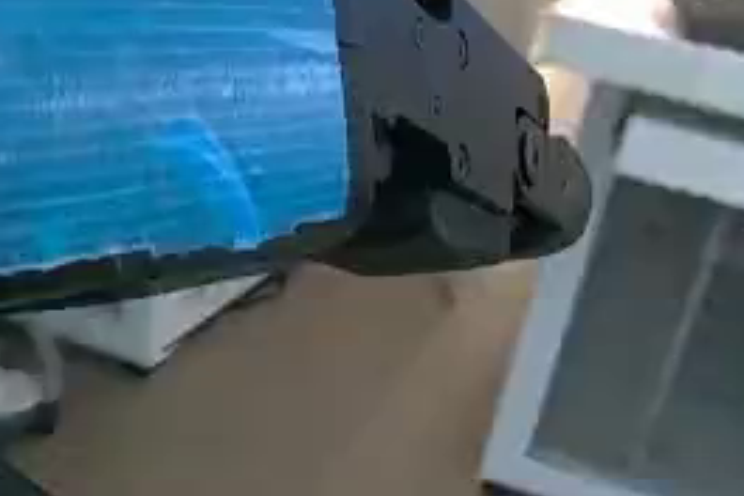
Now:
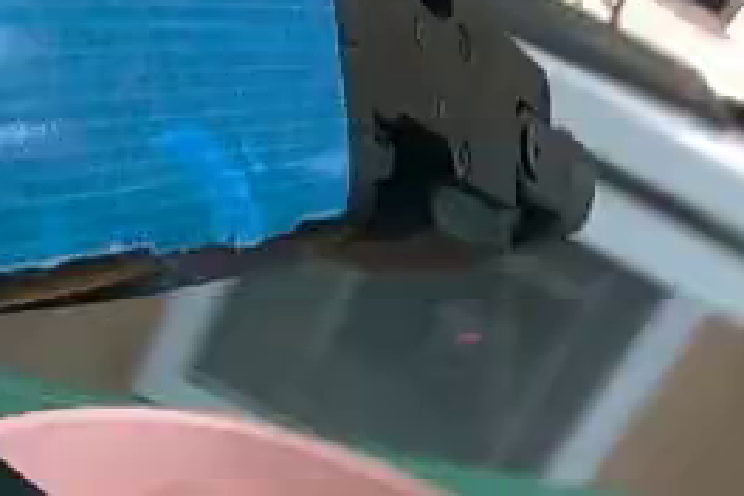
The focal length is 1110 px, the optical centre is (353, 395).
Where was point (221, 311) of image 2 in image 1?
[553, 376]
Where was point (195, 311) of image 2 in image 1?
[537, 380]
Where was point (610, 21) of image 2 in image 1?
out of view
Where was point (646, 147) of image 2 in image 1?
out of view
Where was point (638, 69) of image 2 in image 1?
out of view
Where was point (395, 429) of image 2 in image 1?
out of view
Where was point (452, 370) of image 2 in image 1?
out of view
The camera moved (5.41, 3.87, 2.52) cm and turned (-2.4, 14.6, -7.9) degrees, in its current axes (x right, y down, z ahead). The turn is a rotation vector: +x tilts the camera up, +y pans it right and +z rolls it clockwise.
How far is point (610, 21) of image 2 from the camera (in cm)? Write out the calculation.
Same point in image 1: out of view, so can't triangulate
Depth ≈ 115.1 cm
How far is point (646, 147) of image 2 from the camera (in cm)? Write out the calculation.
Same point in image 1: out of view, so can't triangulate
Depth ≈ 97.3 cm
